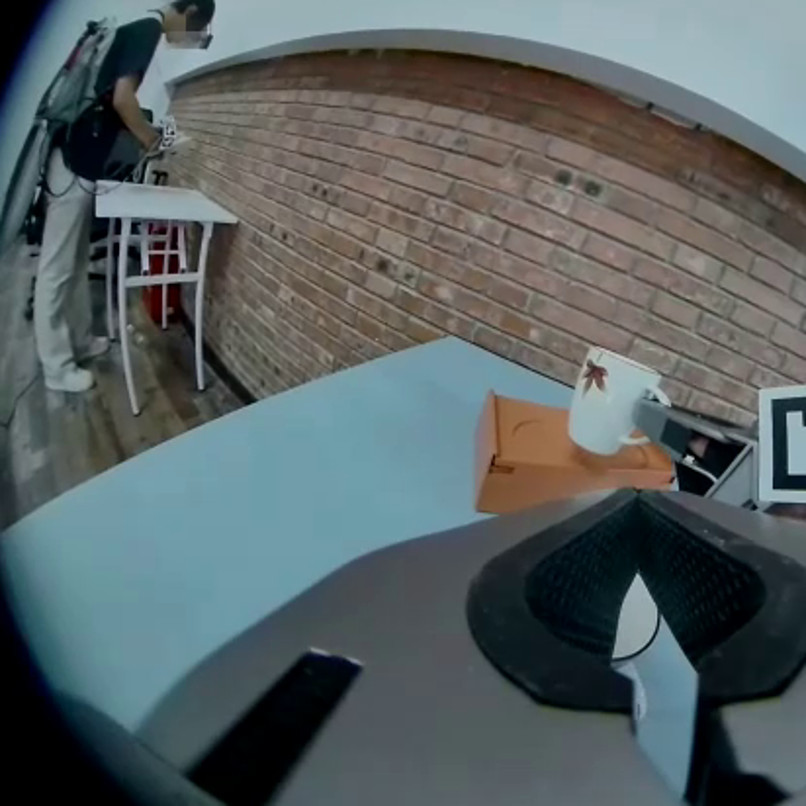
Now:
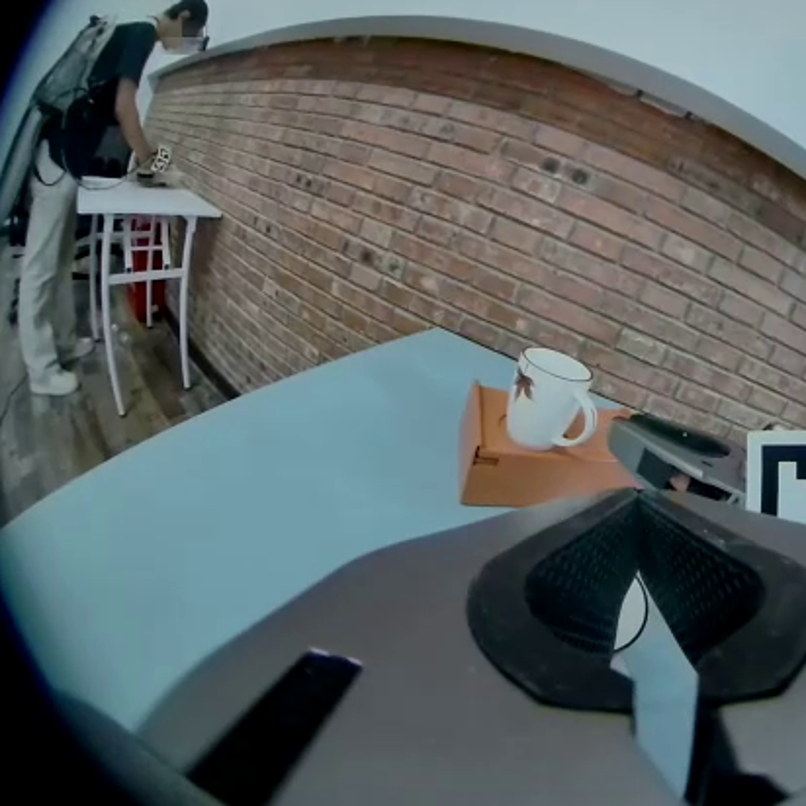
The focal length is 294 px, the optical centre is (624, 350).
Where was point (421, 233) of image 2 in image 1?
[436, 243]
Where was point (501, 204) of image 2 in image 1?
[515, 215]
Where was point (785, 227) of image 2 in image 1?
[796, 237]
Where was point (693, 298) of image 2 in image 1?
[705, 308]
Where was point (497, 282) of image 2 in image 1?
[511, 292]
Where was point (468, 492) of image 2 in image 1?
[483, 499]
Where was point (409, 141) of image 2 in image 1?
[424, 153]
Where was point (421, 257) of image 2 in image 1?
[436, 266]
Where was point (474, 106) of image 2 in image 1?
[487, 119]
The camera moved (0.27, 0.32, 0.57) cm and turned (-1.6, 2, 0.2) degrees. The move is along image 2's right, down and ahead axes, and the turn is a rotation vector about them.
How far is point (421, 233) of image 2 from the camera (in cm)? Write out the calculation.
Match in image 1: (436, 243)
Lens distortion: too large to triangulate
Estimated depth: about 58.5 cm
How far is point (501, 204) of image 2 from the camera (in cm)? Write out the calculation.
Match in image 1: (515, 215)
Lens distortion: too large to triangulate
Estimated depth: about 58.1 cm
